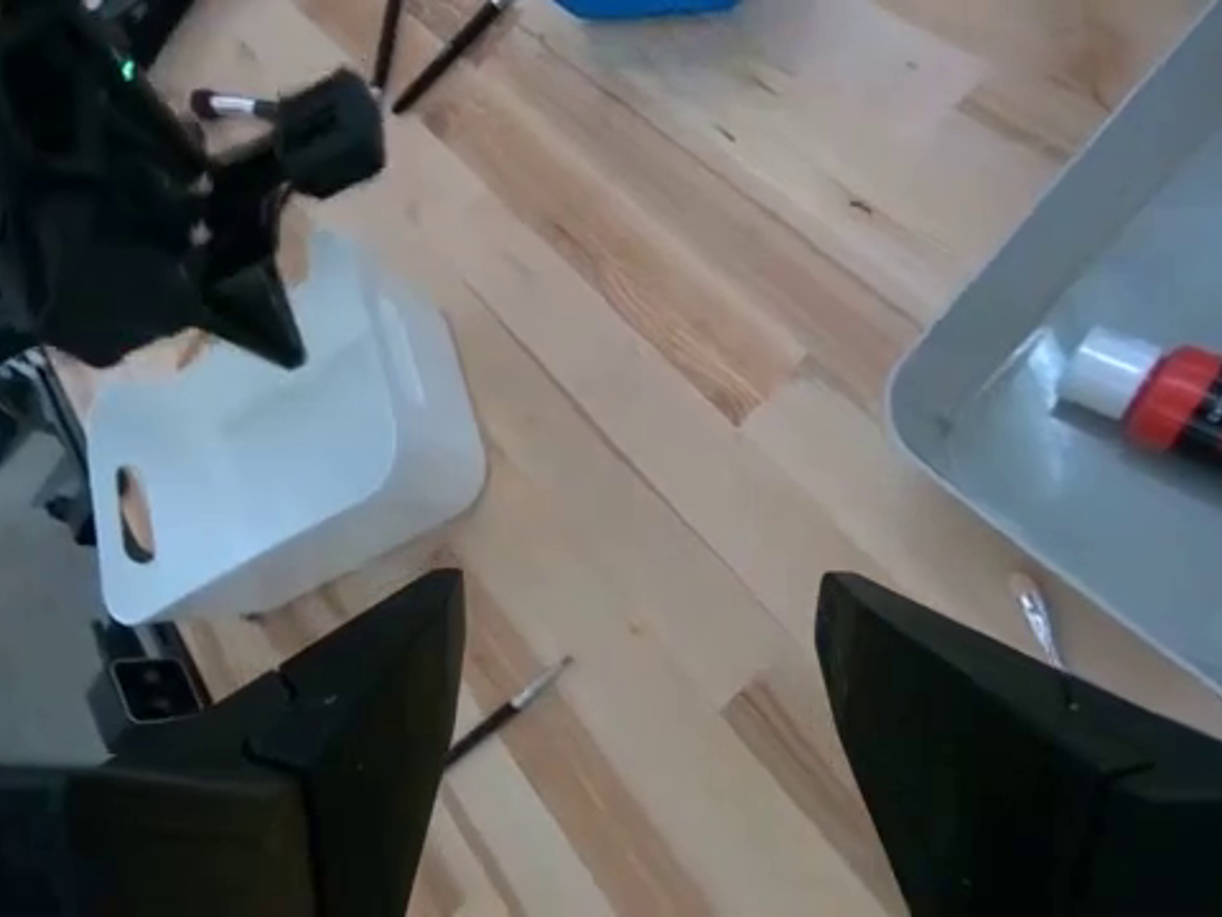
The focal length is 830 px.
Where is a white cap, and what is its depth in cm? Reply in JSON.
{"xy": [1111, 365], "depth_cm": 27.0}
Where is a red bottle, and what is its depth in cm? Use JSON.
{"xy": [1207, 408], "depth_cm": 25.1}
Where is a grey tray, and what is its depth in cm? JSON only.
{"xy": [1195, 240], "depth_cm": 28.9}
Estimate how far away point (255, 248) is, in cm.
31.2
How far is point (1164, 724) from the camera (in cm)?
6.6
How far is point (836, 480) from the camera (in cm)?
33.3
